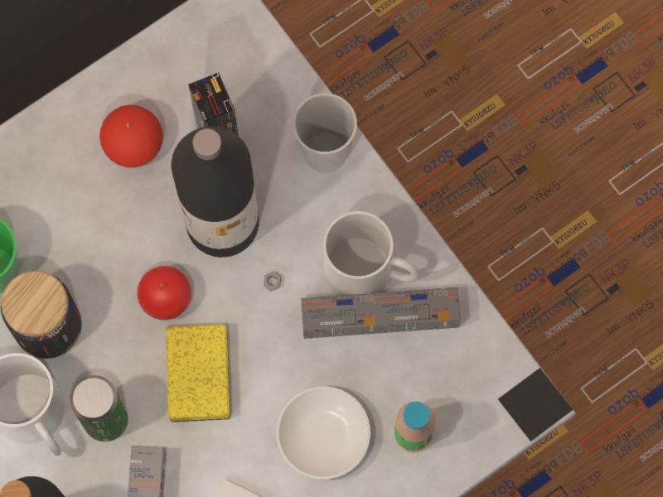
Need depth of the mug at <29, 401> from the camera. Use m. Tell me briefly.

It's about 2.54 m away.

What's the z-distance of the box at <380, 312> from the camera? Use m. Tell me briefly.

About 2.53 m.

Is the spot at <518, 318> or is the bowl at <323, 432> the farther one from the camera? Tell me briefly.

The spot at <518, 318>.

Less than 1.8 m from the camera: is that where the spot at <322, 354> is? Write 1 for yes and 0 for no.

0

